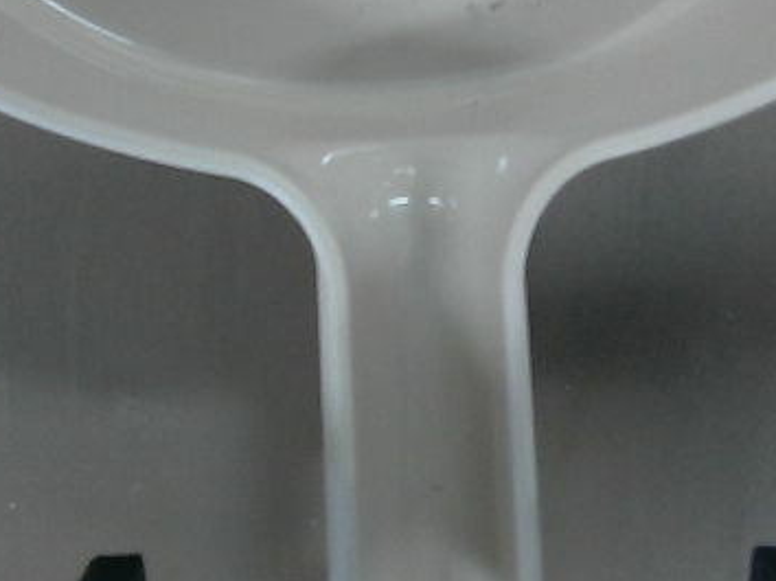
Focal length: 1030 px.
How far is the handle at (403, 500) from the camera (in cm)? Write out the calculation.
Actual size ≈ 3.1 cm
Edges: (329, 504), (533, 495)
Apparent size = √((533 - 329)² + (504 - 495)²) = 204 px
Depth = focal length × actual size / apparent size = 1030 × 3.1 / 204 = 15.7 cm
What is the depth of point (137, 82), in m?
0.195
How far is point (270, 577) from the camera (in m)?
0.232
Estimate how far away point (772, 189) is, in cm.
21.8
